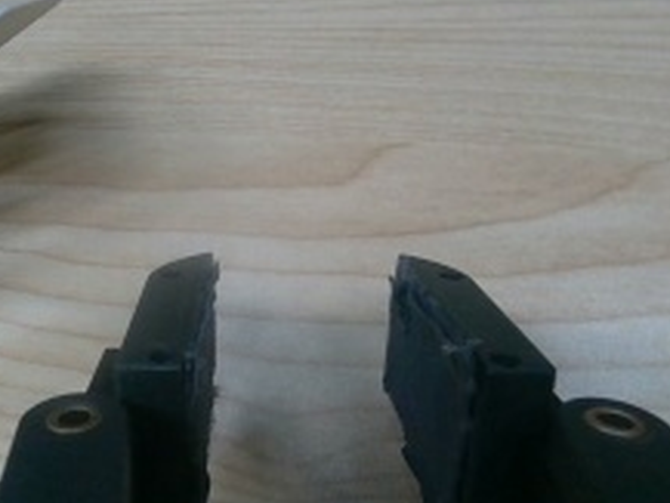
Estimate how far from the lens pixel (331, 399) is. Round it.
About 5in
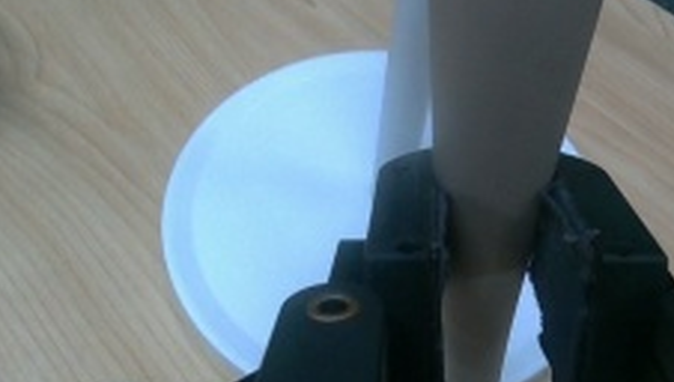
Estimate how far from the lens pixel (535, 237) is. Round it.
About 4in
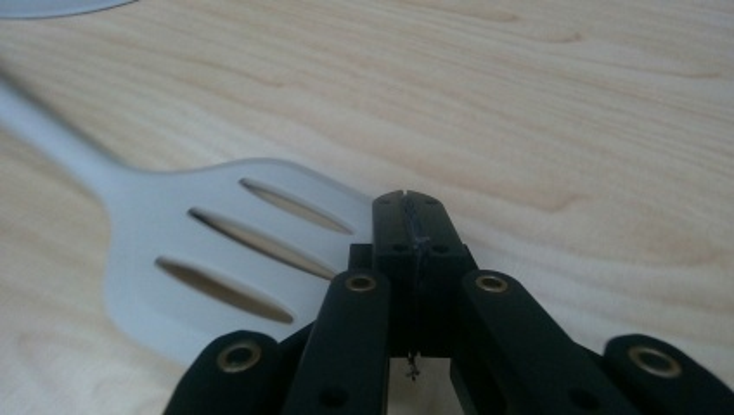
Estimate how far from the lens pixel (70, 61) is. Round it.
About 7in
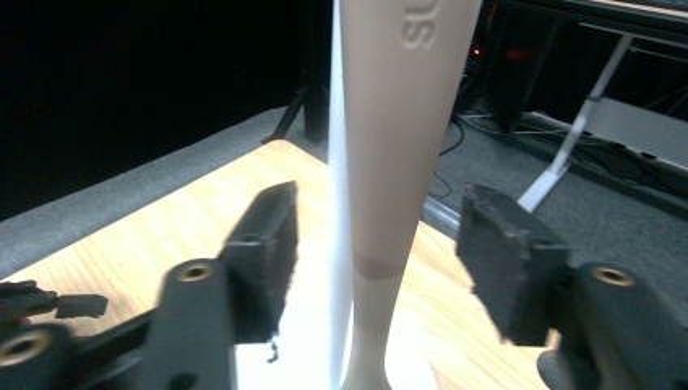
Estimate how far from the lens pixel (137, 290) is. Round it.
About 17in
